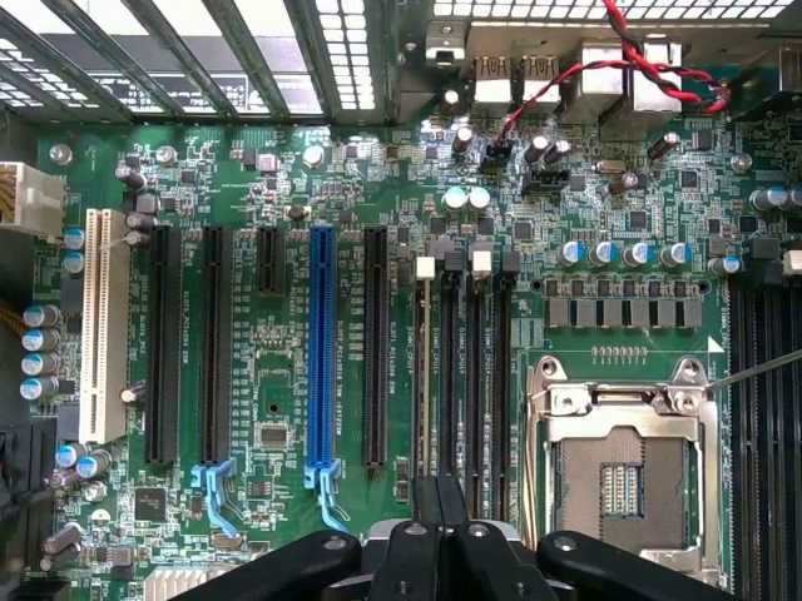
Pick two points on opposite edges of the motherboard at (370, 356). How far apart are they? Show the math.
True size ≈ 26.7 cm
Edges: (52, 363), (730, 349)
Size in pixels = sqrt((730 - 52)^2 + (363 - 349)^2) = 678 px
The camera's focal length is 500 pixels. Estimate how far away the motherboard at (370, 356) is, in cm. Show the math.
Depth = focal length * true size / size in pixels = 500 * 26.7 / 678 = 19.7 cm
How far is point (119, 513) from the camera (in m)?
0.190
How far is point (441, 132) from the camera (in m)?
0.197
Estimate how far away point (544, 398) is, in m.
0.191
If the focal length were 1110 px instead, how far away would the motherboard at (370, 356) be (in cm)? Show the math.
Depth = focal length * true size / size in pixels = 1110 * 26.7 / 678 = 43.7 cm
